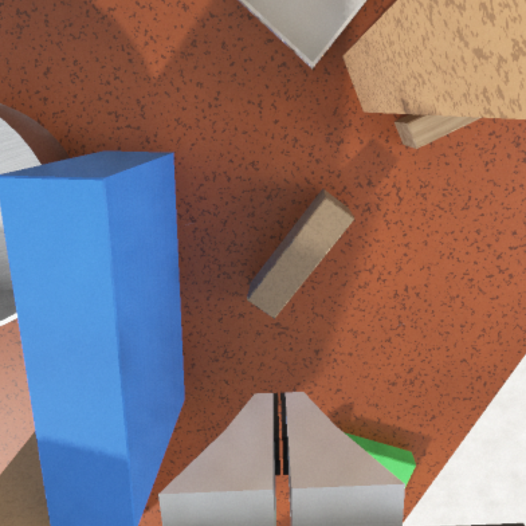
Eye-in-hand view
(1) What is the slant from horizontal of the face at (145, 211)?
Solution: Approx. 90°.
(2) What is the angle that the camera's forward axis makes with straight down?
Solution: Approx. 17°.
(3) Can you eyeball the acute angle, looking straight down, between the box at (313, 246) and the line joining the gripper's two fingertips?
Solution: Approx. 52°.
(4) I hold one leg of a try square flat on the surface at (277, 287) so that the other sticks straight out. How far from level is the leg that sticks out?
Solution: Approx. 90°.
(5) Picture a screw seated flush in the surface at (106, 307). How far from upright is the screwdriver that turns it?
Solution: Approx. 1°.
